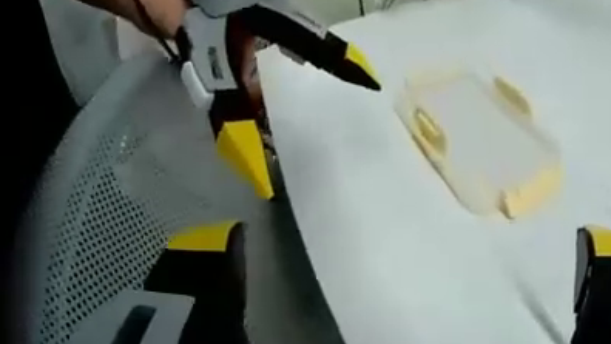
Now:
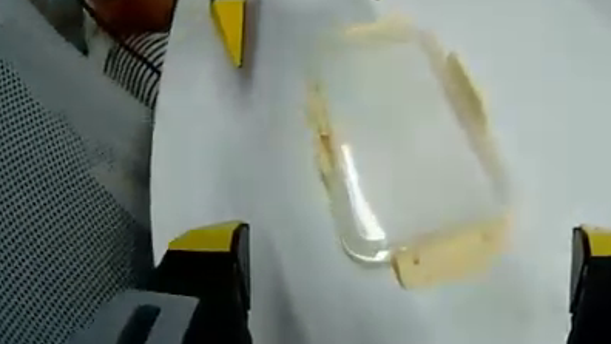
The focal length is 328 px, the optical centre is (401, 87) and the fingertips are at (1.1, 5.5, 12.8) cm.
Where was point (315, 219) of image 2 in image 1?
[439, 197]
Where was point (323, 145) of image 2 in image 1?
[432, 145]
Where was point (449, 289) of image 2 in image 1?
[536, 215]
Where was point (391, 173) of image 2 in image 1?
[479, 155]
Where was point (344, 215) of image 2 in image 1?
[458, 185]
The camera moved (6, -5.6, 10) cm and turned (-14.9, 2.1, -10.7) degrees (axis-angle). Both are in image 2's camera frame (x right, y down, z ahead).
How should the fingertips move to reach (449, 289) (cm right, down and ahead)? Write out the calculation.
Same point in image 1: (536, 215)
Lens distortion: noticeable, but triangulation still works here
Corrected for the turn = (536, 215) rotated by (14.9, -2.1, 10.7) degrees = (497, 143)
Disparity in y = 143 − 289 = -146 px
Pixels from centre = 143 − 87 = 56 px
Depth = (focal length × move down − pixels from centre × move ahead) / disparity = (328 × (-5.6) − 56 × 10) / (-146) = (-1836.8 − 560) / (-146) = -2396.8 / (-146) = 16.4 cm
Right of the camera ≈ 2.8 cm
Down from the camera ≈ 11.8 cm
From the fingertips = (right, down, depth) − fingertips = (2.8, 11.8, 16.4) − (1.1, 5.5, 12.8) = (1.7, 6.3, 3.6) cm
If I closed now, would that point be between the fingertips? no
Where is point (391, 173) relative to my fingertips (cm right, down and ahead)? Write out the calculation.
Same point in image 1: (479, 155)
Lens distortion: small
Corrected for the turn = (479, 155) rotated by (14.9, -2.1, 10.7) degrees = (459, 81)
Disparity in y = 81 − 173 = -92 px
Pixels from centre = 81 − 87 = -6 px
Depth = (focal length × move down − pixels from centre × move ahead) / disparity = (328 × (-5.6) − (-6) × 10) / (-92) = (-1836.8 − (-60)) / (-92) = -1776.8 / (-92) = 19.3 cm
Right of the camera = (x − centre x) × depth / focal length = (391 − 401) × 19.3 / 328 = -0.6 cm
Down from the camera = (y − centre y) × depth / focal length = (173 − 87) × 19.3 / 328 = 5.1 cm
From the fingertips = (right, down, depth) − fingertips = (-0.6, 5.1, 19.3) − (1.1, 5.5, 12.8) = (-1.7, -0.4, 6.5) cm
If I closed now, would that point be between the fingertips? no
